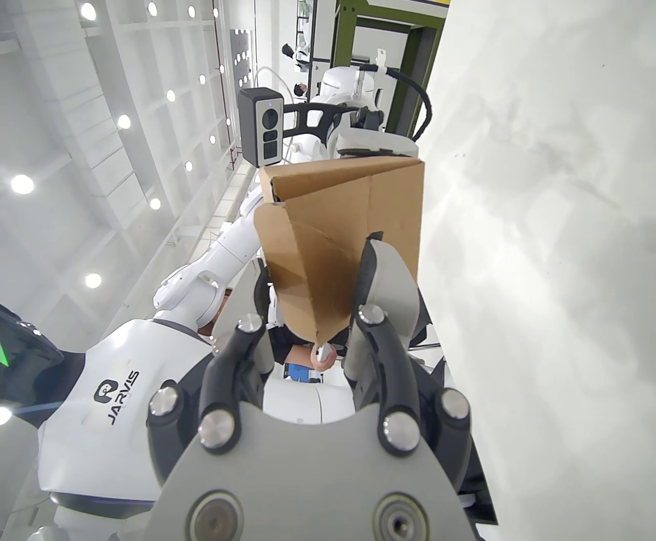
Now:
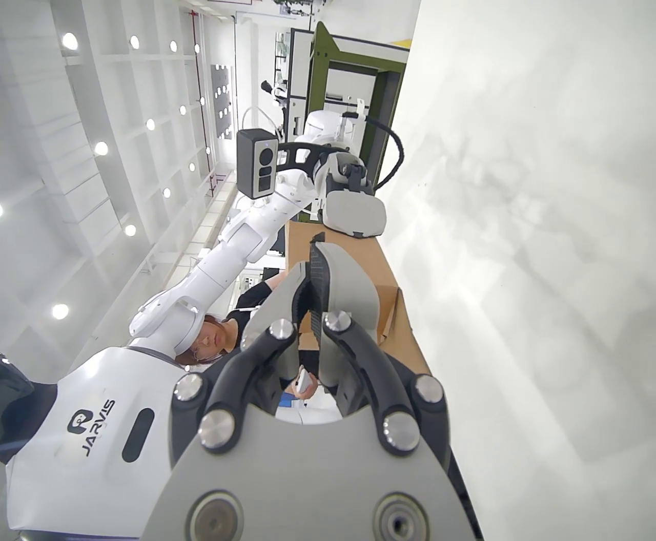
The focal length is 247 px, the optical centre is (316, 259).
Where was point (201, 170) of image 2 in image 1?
[222, 143]
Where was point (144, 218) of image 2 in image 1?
[168, 191]
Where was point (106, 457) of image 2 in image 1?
[131, 426]
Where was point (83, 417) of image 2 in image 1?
[108, 387]
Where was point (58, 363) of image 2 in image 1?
[93, 329]
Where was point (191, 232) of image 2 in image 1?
[213, 206]
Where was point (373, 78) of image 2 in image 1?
[405, 35]
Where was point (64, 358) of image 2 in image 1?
[99, 323]
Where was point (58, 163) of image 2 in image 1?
[84, 136]
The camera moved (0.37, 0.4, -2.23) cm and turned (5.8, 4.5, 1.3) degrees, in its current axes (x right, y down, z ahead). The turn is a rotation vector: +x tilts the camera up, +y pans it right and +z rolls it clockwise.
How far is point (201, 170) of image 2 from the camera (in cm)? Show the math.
Match in image 1: (222, 143)
Lens distortion: small
Without the rotation = (222, 143) rotated by (-5.8, -4.5, -1.3) degrees = (201, 171)
Parallax in y = 171 - 170 = 1 px, too small to triangulate
Depth ≈ 641.7 cm
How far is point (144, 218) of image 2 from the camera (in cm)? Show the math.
Match in image 1: (168, 191)
Lens distortion: small
Without the rotation = (168, 191) rotated by (-5.8, -4.5, -1.3) degrees = (143, 218)
Parallax in x = 143 - 144 = -1 px, too small to triangulate
Depth ≈ 460.4 cm
